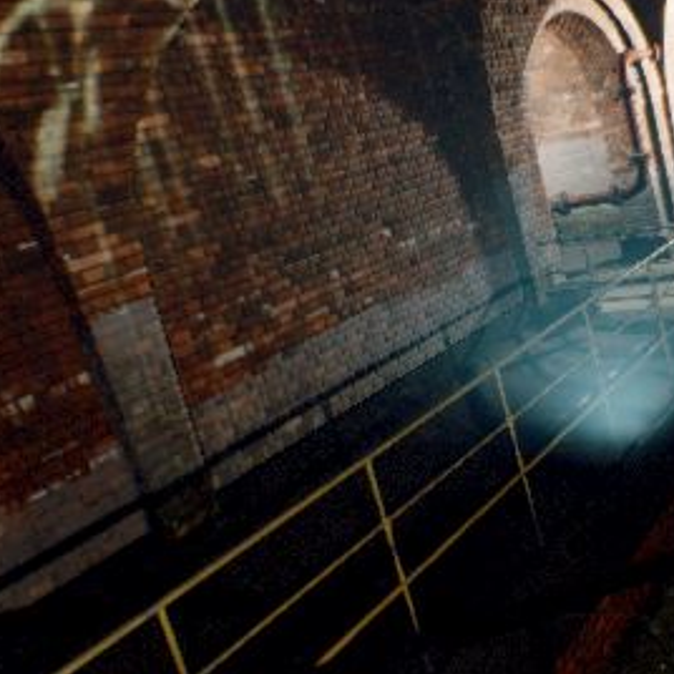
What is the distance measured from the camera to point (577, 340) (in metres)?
8.76

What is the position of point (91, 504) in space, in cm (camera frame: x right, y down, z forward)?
(-150, 105, 582)

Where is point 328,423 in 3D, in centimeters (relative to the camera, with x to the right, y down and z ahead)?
(0, 71, 712)

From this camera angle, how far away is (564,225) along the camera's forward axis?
1412 cm

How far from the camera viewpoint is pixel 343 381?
732cm

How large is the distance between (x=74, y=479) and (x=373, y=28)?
4.80m

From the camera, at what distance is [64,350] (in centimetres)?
572

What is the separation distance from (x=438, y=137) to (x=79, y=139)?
13.3 feet

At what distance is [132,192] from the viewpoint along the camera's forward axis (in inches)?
226

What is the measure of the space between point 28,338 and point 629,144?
29.6 feet

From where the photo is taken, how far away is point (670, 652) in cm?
664

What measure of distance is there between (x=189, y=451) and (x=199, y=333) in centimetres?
88

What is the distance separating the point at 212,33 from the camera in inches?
256

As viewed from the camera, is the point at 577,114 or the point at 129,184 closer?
the point at 129,184

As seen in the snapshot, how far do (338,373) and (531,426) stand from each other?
1.79 m

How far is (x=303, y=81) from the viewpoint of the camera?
711cm

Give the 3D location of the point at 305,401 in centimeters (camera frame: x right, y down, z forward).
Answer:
(-19, 51, 702)

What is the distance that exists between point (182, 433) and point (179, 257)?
1283mm

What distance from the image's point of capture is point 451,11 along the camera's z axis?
7921mm
